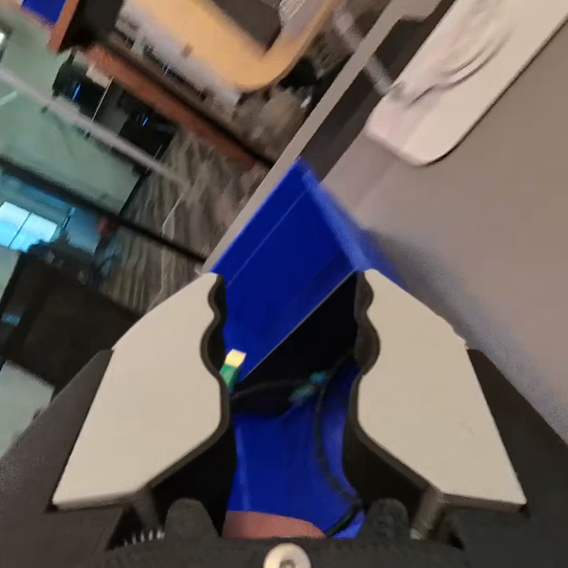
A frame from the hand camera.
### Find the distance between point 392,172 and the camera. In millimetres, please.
412

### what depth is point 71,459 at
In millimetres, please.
66

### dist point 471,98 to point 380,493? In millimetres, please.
391

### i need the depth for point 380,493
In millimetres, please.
67

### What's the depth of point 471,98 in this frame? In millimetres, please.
359

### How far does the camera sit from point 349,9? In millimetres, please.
2700

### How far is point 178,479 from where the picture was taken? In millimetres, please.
64

